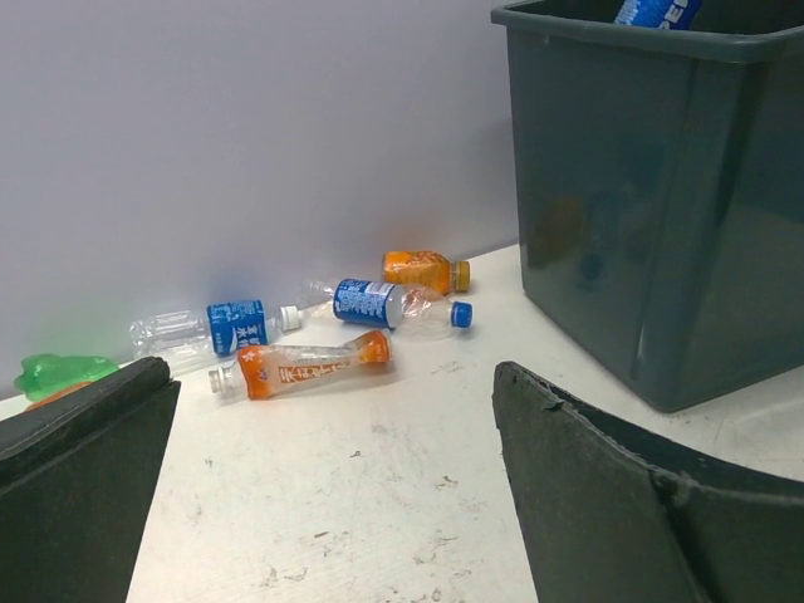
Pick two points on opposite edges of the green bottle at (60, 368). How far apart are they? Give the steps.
Real span ≈ 9.7 cm
Edges: (15, 385), (95, 356)
Span in pixels = √((95 − 15)² + (385 − 356)²) = 85 px
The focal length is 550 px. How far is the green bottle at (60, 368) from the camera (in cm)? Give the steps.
Distance from the camera = focal length × real span / span in pixels = 550 × 9.7 / 85 = 62.8 cm
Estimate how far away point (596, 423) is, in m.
0.095
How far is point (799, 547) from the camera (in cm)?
4.7
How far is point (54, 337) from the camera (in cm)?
68.4
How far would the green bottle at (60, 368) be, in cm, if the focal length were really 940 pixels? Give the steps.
Distance from the camera = focal length × real span / span in pixels = 940 × 9.7 / 85 = 107.3 cm
